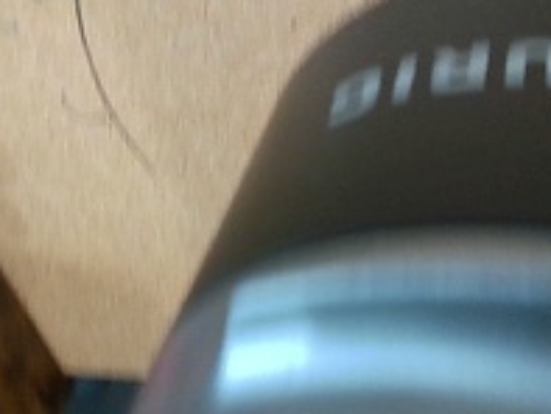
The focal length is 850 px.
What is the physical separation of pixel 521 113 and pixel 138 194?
399 millimetres

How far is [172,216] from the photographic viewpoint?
503 millimetres

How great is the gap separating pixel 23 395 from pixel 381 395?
1.843ft

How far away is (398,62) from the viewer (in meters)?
0.135

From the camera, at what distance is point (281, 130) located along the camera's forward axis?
147 mm

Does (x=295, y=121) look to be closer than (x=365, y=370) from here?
No

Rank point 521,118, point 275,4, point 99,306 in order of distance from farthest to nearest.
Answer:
1. point 99,306
2. point 275,4
3. point 521,118

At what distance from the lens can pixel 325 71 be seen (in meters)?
0.151

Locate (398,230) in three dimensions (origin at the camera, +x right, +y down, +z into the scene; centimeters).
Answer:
(1.4, 0.3, 10.0)

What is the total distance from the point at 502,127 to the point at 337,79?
0.038m

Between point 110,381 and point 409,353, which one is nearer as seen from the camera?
point 409,353

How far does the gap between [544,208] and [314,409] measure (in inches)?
1.44

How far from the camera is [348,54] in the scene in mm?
149

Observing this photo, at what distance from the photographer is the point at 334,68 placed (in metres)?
0.149

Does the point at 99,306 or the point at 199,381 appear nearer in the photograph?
the point at 199,381

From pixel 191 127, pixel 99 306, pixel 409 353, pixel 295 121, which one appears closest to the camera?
pixel 409 353

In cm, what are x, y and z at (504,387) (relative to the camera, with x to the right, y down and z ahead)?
(2.1, 1.6, 7.7)

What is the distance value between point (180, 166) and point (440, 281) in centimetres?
39.9

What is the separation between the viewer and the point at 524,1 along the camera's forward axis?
0.139 meters

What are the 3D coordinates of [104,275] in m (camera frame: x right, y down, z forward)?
(-0.112, 0.045, 0.555)

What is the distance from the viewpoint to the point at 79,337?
0.610m

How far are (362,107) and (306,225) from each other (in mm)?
27

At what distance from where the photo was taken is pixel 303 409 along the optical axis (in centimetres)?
8.2
